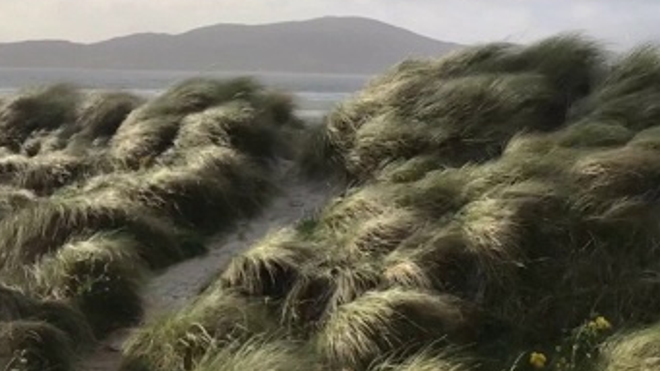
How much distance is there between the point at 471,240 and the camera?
726cm

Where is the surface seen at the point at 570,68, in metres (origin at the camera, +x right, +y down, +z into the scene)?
(3.03, -1.48, 11.22)

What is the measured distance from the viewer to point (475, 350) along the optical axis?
655 cm

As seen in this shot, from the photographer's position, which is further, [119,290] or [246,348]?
[119,290]

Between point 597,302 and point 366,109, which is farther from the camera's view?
point 366,109

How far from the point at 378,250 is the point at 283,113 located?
5.68 m

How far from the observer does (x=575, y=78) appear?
36.6 ft

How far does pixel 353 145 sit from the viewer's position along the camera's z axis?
10927mm

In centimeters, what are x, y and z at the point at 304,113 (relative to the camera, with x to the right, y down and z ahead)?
(-40, -118, 1480)

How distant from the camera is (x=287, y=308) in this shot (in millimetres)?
7238

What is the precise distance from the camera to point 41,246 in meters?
9.21

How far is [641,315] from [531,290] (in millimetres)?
865

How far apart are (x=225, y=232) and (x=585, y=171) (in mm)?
4052

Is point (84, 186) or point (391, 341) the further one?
point (84, 186)

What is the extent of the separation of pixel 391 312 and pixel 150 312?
8.70 feet

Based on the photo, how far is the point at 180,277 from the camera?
353 inches

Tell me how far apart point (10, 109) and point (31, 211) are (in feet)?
19.5

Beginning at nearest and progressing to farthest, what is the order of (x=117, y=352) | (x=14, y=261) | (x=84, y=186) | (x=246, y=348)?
(x=246, y=348) → (x=117, y=352) → (x=14, y=261) → (x=84, y=186)

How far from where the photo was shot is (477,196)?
26.3 ft

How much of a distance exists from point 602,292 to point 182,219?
490cm

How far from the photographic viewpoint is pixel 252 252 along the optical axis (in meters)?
7.91

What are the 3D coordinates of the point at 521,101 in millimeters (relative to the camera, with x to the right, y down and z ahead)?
(2203, -970, 10278)

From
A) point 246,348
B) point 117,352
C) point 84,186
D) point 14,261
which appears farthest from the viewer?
point 84,186
